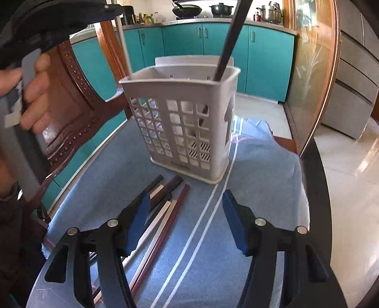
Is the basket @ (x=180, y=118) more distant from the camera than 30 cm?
Nope.
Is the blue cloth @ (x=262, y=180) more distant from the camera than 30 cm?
Nope.
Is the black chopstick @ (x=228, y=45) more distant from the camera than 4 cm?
Yep.
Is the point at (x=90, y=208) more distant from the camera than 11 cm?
Yep.
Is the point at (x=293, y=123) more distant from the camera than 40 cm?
Yep.
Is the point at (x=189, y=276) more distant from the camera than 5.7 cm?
Yep.
